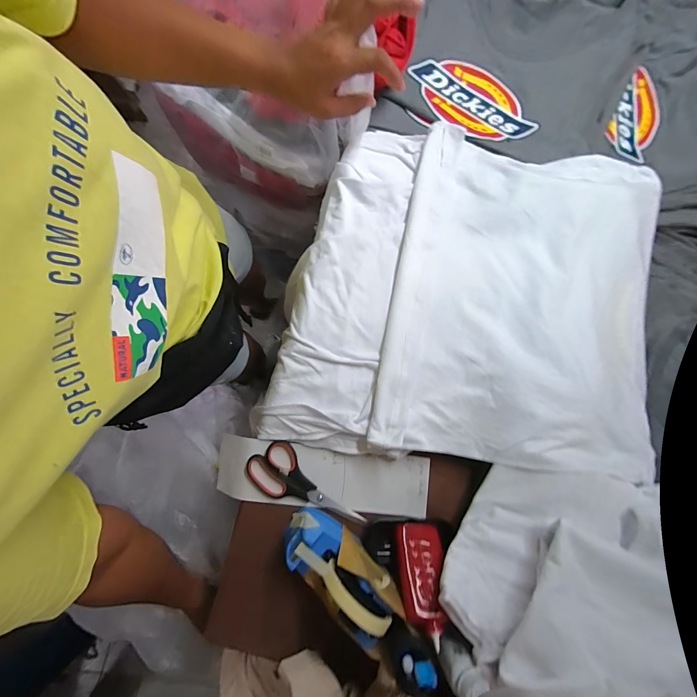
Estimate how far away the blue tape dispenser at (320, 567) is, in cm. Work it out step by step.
Edges: (292, 519), (390, 626)
Physical size: about 17.0 cm
Size in pixels = sqrt((390 - 292)^2 + (626 - 519)^2) = 145 px
Focal length: about 310 px
Distance from the camera = focal length * physical size / size in pixels = 310 * 17.0 / 145 = 36.3 cm
